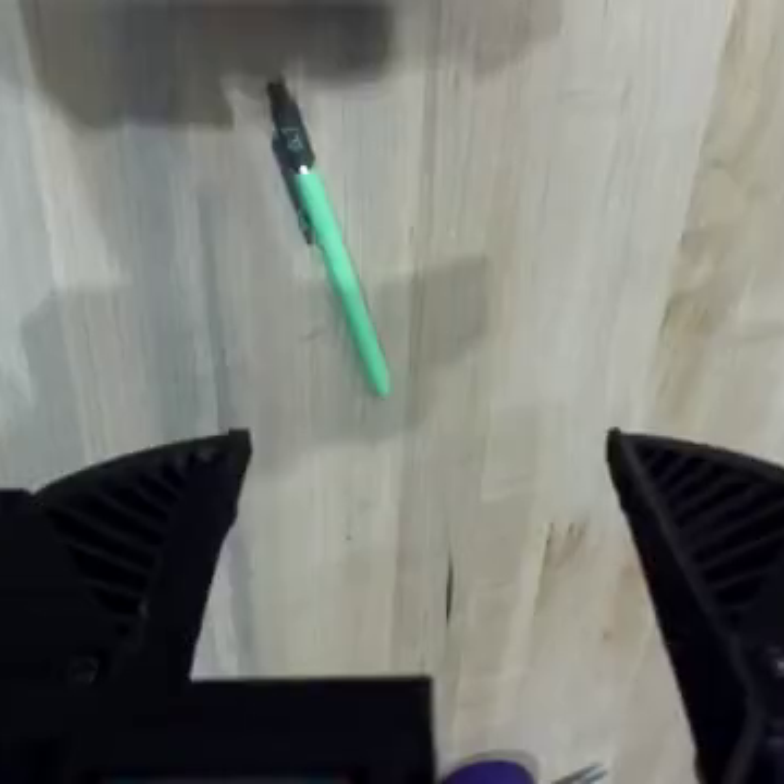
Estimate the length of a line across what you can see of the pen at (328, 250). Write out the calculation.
Actual size ≈ 14.2 cm
Edge pixels: (269, 82), (379, 395)
Apparent size = √((379 − 269)² + (395 − 82)²) = 332 px
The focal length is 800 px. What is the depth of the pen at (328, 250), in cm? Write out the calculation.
Depth = focal length × actual size ÷ apparent size = 800 × 14.2 ÷ 332 = 34.2 cm
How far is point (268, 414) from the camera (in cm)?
36.7
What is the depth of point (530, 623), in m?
0.496
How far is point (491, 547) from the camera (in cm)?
45.3
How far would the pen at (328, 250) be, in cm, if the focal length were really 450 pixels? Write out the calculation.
Depth = focal length × actual size ÷ apparent size = 450 × 14.2 ÷ 332 = 19.2 cm
